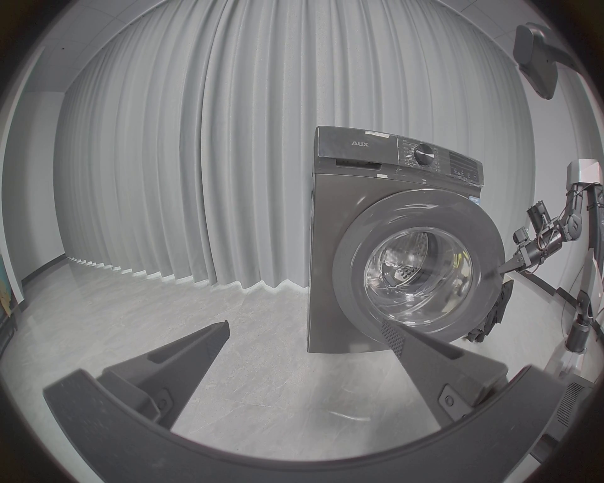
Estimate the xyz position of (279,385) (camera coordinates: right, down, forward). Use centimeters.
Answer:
(-8.3, 55.4, 49.8)

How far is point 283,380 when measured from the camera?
0.521 metres

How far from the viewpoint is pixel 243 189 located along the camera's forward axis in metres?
0.908

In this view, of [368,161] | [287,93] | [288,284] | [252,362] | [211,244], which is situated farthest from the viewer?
[288,284]

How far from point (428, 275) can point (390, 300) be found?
0.170 m

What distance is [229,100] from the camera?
70.4cm

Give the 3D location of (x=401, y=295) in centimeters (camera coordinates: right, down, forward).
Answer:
(36.9, 20.2, 52.8)

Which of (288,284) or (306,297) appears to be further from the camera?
(288,284)

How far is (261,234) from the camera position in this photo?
39.44 inches

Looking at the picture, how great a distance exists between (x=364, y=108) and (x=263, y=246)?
103.6 cm

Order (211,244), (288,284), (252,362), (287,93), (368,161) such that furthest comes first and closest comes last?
(288,284) > (211,244) > (287,93) > (252,362) > (368,161)

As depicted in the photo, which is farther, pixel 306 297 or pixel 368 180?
pixel 306 297

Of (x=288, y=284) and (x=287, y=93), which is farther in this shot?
(x=288, y=284)

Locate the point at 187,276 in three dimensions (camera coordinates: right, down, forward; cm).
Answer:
(-89.2, 27.6, 110.6)

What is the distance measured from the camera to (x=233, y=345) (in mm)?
660

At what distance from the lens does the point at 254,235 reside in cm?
103.2

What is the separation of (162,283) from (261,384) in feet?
3.708

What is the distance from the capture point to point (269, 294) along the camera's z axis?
1.048m

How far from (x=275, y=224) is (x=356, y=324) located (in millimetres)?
702

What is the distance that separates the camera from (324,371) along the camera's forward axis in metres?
0.556

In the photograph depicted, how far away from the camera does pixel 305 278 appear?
3.539ft

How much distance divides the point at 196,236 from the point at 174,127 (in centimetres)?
74.6

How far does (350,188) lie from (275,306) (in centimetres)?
80.8
